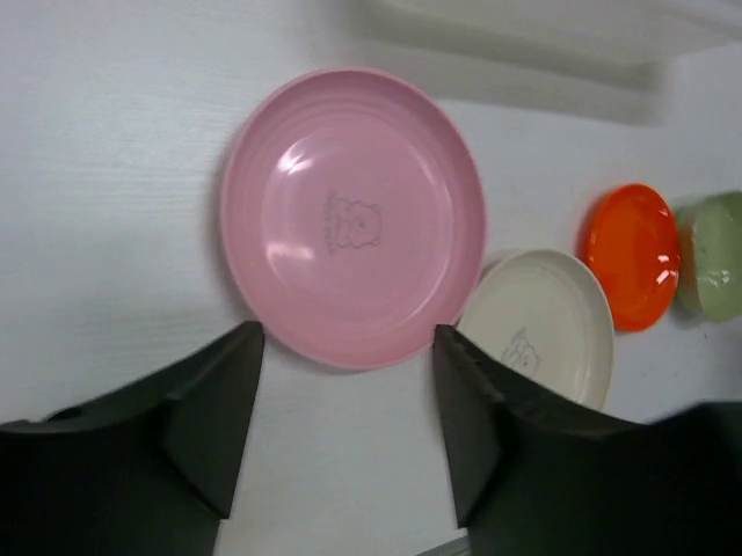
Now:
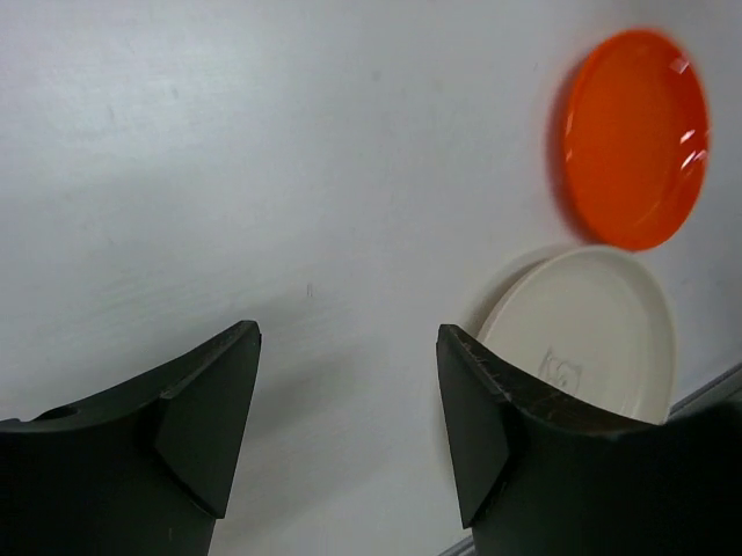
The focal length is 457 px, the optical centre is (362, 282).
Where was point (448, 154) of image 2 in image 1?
[515, 238]
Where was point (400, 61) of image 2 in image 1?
[497, 173]
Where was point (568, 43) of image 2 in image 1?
[596, 183]
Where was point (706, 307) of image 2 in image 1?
[669, 392]
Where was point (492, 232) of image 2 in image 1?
[534, 297]
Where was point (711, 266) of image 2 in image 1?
[674, 361]
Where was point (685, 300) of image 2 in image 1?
[655, 382]
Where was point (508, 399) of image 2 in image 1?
on the gripper
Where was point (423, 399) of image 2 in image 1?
hidden
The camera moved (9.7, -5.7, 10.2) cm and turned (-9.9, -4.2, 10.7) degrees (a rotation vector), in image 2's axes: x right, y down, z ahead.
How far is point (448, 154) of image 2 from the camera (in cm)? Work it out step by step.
Match in image 1: (515, 238)
Lens distortion: small
Without the rotation = (515, 238) rotated by (9.9, 4.2, -10.7) degrees = (541, 121)
Disparity in x = 541 - 448 = 93 px
Pixels from centre = 541 - 362 = 179 px
Depth = (focal length · move right - pixels from centre · move ahead) / disparity = (457 · 9.7 - 179 · 10.2) / 93 = (4432.9 - 1825.8) / 93 = 2607.1 / 93 = 28.0 cm
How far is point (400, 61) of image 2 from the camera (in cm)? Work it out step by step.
Match in image 1: (497, 173)
Lens distortion: small
Without the rotation = (497, 173) rotated by (9.9, 4.2, -10.7) degrees = (512, 52)
Disparity in x = 512 - 400 = 112 px
Pixels from centre = 512 - 362 = 150 px
Depth = (focal length · move right - pixels from centre · move ahead) / disparity = (457 · 9.7 - 150 · 10.2) / 112 = (4432.9 - 1530) / 112 = 2902.9 / 112 = 25.9 cm
